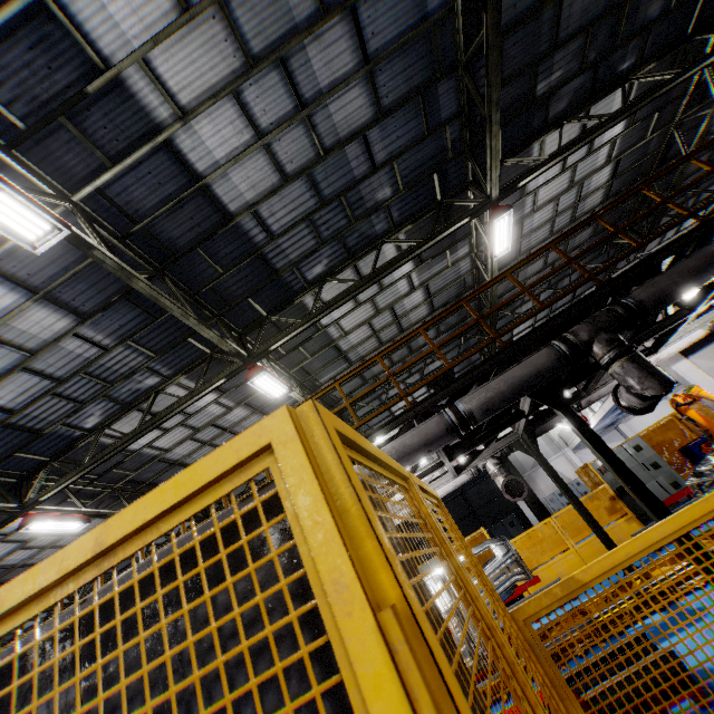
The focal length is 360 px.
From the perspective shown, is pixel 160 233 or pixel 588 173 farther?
pixel 588 173

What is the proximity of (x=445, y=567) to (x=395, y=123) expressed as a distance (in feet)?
28.3

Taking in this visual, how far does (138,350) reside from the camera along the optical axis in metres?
9.03

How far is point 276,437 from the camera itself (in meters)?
0.71

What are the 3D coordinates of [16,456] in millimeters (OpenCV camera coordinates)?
(-9360, 2742, 9805)

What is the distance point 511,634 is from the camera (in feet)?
5.97

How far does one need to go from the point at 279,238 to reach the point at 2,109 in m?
4.65

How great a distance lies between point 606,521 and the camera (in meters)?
10.8

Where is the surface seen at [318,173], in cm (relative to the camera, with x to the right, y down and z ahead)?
(-83, -396, 770)

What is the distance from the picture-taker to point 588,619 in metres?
5.54

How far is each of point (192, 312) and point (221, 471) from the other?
7.97 metres

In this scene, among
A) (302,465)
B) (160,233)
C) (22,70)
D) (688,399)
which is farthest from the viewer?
(688,399)

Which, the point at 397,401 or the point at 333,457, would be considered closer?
the point at 333,457

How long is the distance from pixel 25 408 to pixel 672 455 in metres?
19.7

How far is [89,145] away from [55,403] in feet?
21.8

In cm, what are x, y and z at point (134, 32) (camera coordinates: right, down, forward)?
(-312, -454, 500)

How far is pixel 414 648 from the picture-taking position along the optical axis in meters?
0.52

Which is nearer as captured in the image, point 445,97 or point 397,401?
point 397,401

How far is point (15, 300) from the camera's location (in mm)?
6875

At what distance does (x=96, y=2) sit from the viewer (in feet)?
15.3

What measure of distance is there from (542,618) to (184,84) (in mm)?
12614

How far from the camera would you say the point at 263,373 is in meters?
9.61

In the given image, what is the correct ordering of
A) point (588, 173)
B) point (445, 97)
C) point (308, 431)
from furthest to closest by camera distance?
point (588, 173) → point (445, 97) → point (308, 431)
